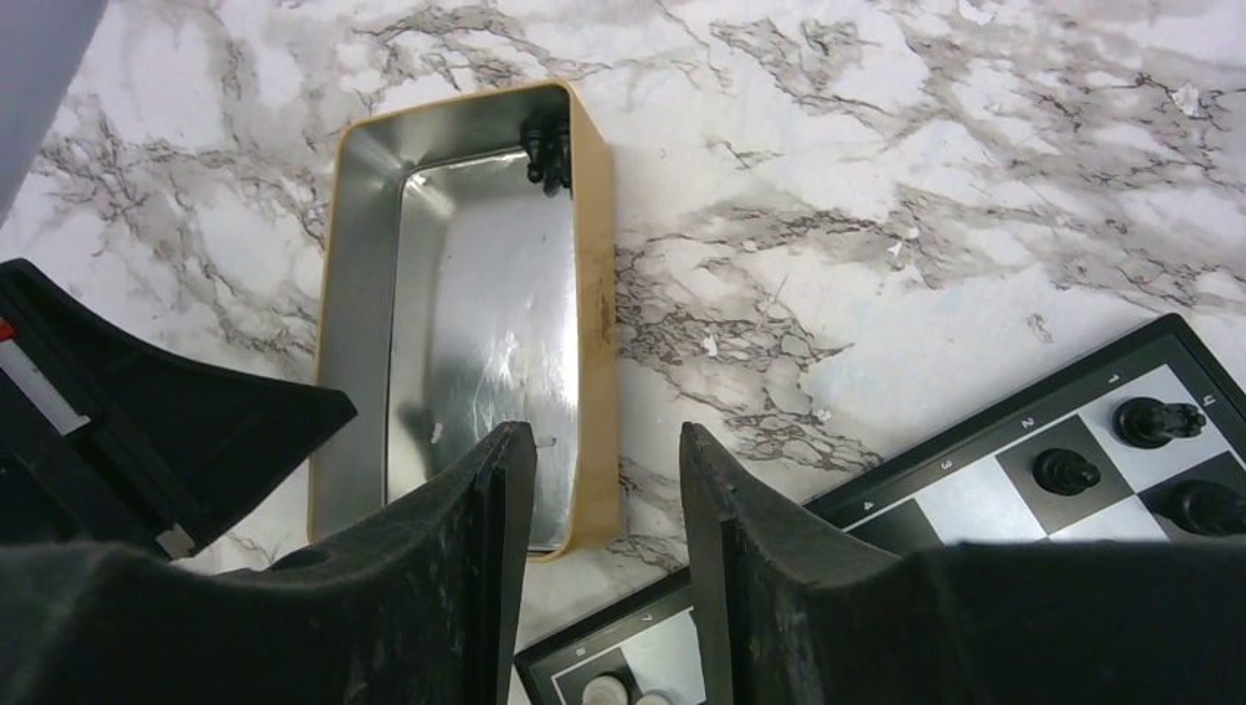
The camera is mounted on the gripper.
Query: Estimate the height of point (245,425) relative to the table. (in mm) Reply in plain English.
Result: Its height is 89mm.
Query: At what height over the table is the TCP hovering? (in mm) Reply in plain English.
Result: The drop is 131mm.
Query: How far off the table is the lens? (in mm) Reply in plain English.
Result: It's 275mm up.
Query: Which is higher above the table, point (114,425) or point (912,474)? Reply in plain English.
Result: It's point (114,425).
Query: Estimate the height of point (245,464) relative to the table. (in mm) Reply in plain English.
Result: Its height is 90mm.
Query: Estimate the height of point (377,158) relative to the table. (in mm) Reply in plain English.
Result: It's 19mm up.
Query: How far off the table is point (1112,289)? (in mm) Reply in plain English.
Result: Its height is 0mm.
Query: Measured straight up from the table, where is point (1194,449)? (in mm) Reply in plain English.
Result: Its height is 17mm.
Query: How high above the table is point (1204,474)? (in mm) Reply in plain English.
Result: It's 17mm up.
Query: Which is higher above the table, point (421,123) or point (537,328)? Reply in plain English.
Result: Point (421,123) is higher.
